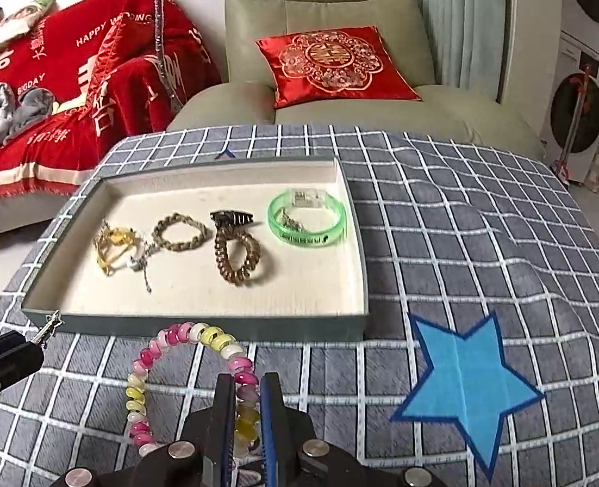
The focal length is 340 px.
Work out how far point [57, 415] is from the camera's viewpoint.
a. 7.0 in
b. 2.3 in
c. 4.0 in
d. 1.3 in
a
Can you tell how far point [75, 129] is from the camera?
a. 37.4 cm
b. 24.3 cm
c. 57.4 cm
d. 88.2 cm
d
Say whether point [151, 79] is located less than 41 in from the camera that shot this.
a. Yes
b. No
a
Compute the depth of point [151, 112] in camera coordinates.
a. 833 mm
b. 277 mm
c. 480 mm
a
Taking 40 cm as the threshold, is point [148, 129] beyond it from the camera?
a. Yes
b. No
a
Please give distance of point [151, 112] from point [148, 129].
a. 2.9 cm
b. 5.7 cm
b
